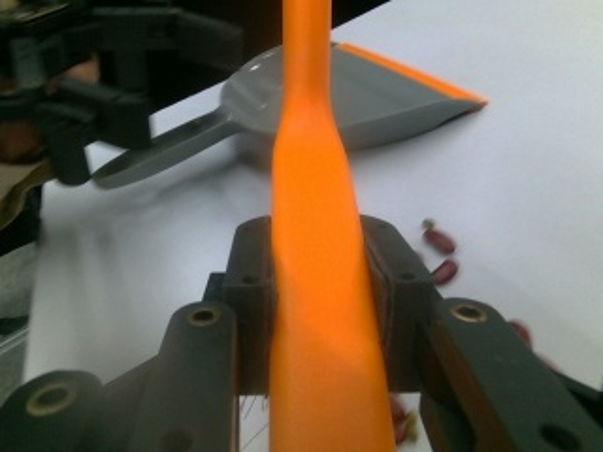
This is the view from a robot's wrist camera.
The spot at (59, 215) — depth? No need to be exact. 32 cm
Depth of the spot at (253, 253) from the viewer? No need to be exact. 9 cm
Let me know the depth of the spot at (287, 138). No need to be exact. 10 cm
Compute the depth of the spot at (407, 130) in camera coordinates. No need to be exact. 26 cm
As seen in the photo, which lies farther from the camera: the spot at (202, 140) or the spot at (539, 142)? The spot at (202, 140)
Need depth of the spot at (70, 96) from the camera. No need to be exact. 15 cm
